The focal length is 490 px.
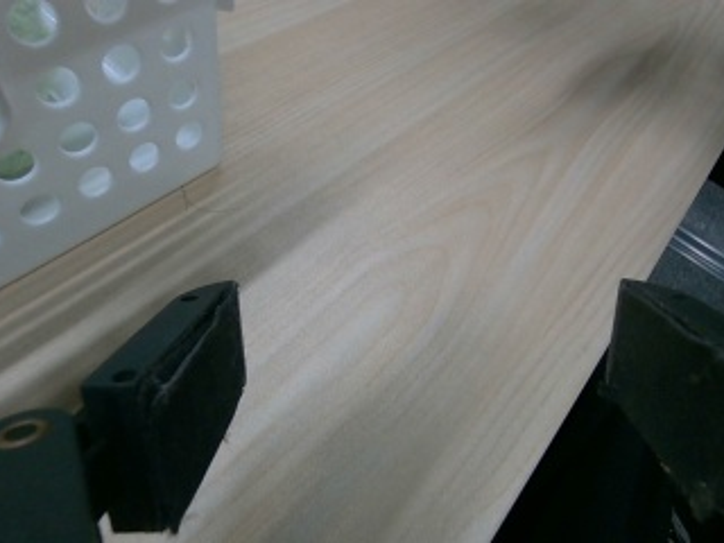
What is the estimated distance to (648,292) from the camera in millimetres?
82

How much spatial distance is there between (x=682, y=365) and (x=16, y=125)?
13.5 centimetres

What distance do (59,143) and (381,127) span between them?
119 mm

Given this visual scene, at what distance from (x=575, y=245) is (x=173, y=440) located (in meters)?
0.162

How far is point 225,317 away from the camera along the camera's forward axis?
0.088 meters

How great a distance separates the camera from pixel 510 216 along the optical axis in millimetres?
187

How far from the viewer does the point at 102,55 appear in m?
0.112

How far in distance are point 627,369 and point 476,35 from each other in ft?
0.754

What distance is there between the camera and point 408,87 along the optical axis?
22.3cm

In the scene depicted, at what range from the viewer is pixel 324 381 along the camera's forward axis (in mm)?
137

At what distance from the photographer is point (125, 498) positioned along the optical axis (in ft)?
0.215

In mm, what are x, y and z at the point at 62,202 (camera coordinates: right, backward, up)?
(-78, -132, 18)

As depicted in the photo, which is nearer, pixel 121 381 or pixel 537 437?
pixel 121 381

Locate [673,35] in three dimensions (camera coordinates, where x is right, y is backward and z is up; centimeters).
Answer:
(20.4, -30.9, 15.5)

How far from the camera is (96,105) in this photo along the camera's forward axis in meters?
0.119

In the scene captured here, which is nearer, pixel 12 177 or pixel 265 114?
pixel 12 177

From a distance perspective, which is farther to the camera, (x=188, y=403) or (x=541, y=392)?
(x=541, y=392)

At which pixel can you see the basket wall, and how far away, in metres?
(80, 145), 0.127 metres
